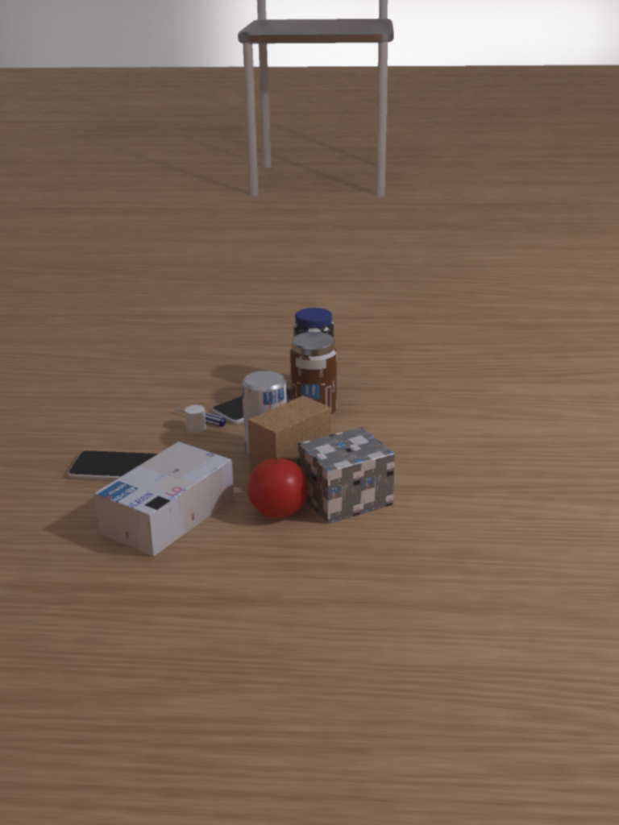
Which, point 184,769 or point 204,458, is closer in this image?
point 184,769

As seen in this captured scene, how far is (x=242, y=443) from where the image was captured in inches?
60.11

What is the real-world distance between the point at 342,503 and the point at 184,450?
24.1 centimetres

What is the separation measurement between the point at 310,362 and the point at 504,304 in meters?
0.683

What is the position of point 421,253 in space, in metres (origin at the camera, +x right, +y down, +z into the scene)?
(0.277, -0.392, 2.389)

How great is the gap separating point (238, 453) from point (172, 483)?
218mm

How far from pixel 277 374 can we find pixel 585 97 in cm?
354.8

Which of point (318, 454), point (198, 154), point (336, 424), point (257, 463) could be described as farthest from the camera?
point (198, 154)

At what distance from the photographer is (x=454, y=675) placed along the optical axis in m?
1.051

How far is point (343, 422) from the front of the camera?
158.6cm

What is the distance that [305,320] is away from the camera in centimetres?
161.3

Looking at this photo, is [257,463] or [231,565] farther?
[257,463]

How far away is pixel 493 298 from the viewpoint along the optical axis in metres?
2.098

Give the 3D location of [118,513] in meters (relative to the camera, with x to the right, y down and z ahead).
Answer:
(-0.249, 0.132, 1.264)

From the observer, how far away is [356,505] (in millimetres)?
1329

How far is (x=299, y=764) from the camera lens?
94.3 centimetres

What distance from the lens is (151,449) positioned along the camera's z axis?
151.2 cm
